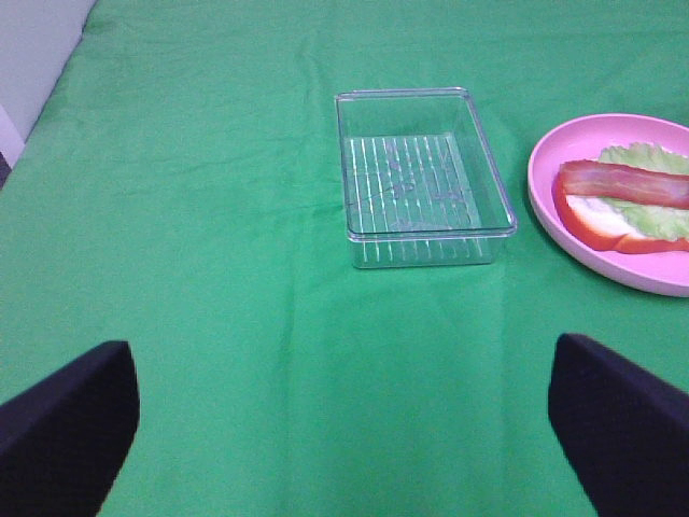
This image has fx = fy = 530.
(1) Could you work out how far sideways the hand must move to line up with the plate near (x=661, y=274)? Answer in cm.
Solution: Right by 26.3 centimetres
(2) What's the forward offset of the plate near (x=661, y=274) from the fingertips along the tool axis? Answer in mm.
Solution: 290 millimetres
